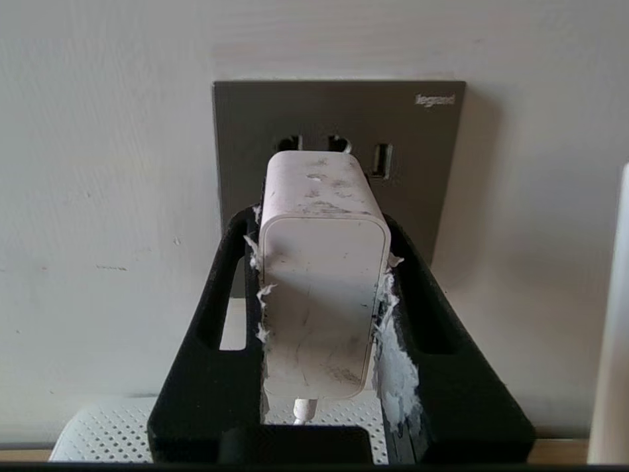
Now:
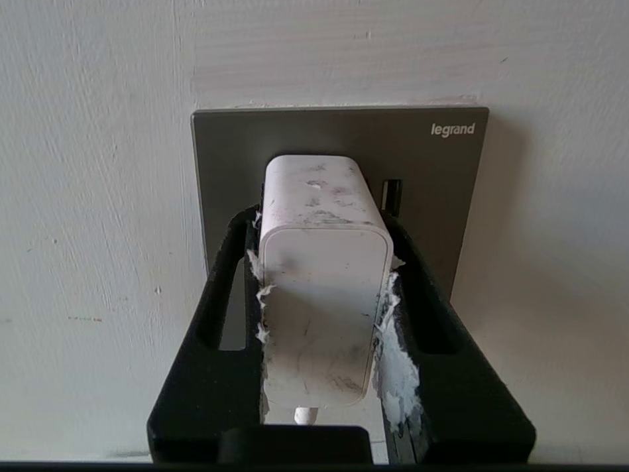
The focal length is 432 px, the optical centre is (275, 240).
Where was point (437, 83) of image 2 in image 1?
[422, 60]
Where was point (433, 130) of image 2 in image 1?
[418, 100]
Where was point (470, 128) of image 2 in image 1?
[451, 99]
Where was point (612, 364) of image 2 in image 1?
[578, 318]
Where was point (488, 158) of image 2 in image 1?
[467, 127]
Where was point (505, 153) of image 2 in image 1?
[481, 123]
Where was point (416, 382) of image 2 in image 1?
on the gripper
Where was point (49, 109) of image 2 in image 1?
[88, 78]
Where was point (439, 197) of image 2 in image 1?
[423, 160]
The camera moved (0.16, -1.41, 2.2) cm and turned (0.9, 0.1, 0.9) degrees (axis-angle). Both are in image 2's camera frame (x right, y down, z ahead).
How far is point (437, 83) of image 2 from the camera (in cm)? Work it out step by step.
In image 1: (422, 60)
Lens distortion: small
Without the rotation = (422, 60) rotated by (-0.9, -0.1, -0.9) degrees = (417, 66)
Disparity in x = 417 - 437 = -20 px
Pixels from centre = 417 - 275 = 142 px
Depth = (focal length × move right - pixels from centre × move ahead) / disparity = (432 × 0.16 - 142 × 2.2) / (-20) = (69.12 - 312.4) / (-20) = -243.28 / (-20) = 12.2 cm
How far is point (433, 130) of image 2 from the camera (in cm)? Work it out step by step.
In image 1: (418, 100)
Lens distortion: small
Without the rotation = (418, 100) rotated by (-0.9, -0.1, -0.9) degrees = (414, 105)
Disparity in y = 105 - 130 = -25 px
Pixels from centre = 105 - 240 = -135 px
Depth = (focal length × move down - pixels from centre × move ahead) / disparity = (432 × (-1.41) - (-135) × 2.2) / (-25) = (-609.12 - (-297)) / (-25) = -312.12 / (-25) = 12.5 cm
